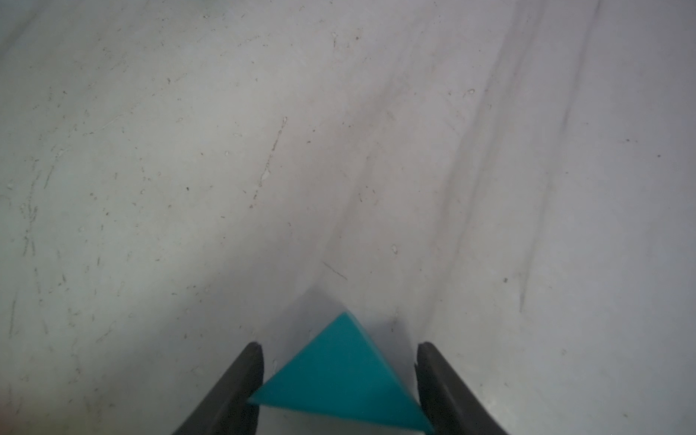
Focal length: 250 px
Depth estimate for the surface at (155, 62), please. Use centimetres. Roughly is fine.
16 centimetres

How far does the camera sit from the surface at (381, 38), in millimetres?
160 millimetres

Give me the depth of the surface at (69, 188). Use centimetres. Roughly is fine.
14 centimetres

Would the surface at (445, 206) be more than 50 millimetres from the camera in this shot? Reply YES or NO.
YES

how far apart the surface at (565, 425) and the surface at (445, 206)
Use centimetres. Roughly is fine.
9 centimetres

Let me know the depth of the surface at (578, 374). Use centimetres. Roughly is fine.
10 centimetres

